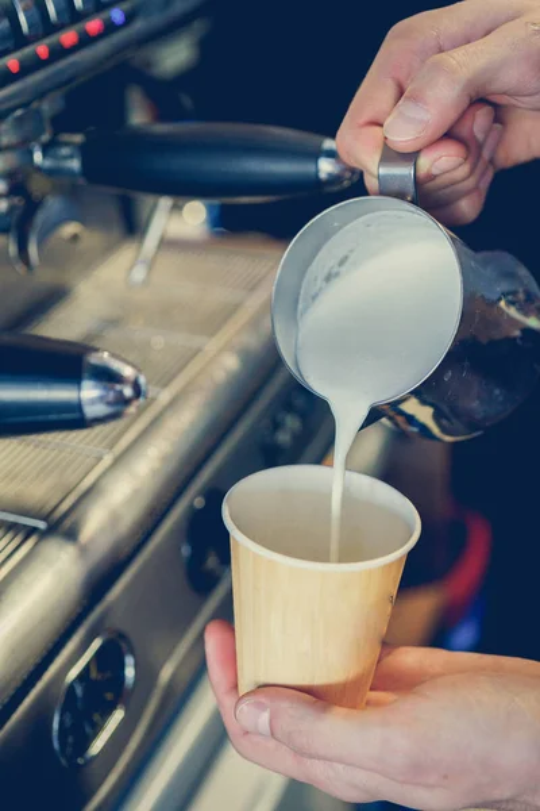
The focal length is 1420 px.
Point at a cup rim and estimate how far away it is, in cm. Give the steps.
Location: (321, 564)
Endpoints: (222, 515), (419, 534)
Apparent size = sqrt((419 - 222)^2 + (534 - 515)^2) = 198 px
Real size: about 7.7 cm
Distance from the camera = focal length * real size / apparent size = 1420 * 7.7 / 198 = 55.2 cm
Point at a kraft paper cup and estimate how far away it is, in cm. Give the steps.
Location: (312, 590)
Endpoints: (309, 692), (320, 468)
Apparent size = sqrt((320 - 309)^2 + (692 - 468)^2) = 224 px
Real size: about 9.3 cm
Distance from the camera = focal length * real size / apparent size = 1420 * 9.3 / 224 = 59.0 cm
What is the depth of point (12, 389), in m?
0.566
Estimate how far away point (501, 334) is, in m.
0.636
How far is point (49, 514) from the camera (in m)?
0.629
